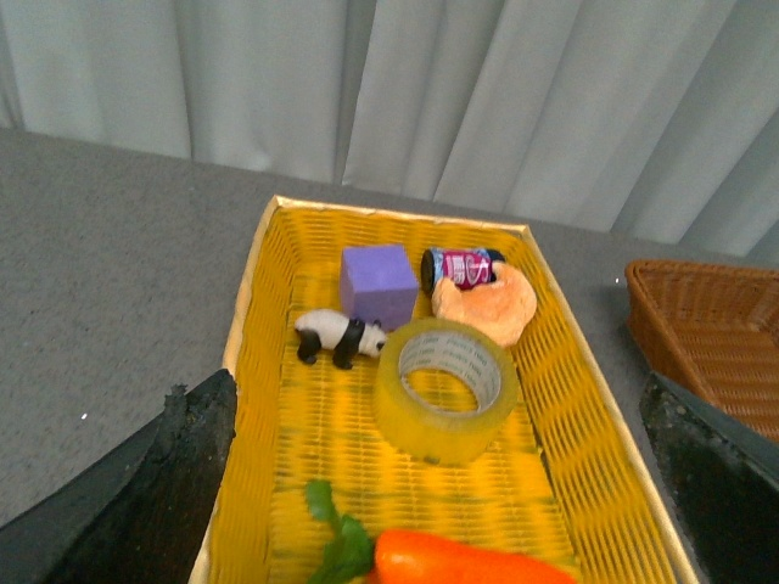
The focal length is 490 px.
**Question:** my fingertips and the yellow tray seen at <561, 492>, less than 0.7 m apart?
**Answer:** Yes

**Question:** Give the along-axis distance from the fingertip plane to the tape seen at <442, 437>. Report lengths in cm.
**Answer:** 16.8 cm

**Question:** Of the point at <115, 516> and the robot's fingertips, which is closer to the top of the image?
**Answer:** The robot's fingertips

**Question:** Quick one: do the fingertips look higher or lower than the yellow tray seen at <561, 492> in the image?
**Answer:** Higher

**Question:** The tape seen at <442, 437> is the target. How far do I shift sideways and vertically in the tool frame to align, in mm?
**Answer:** 28 mm to the right, then 188 mm down

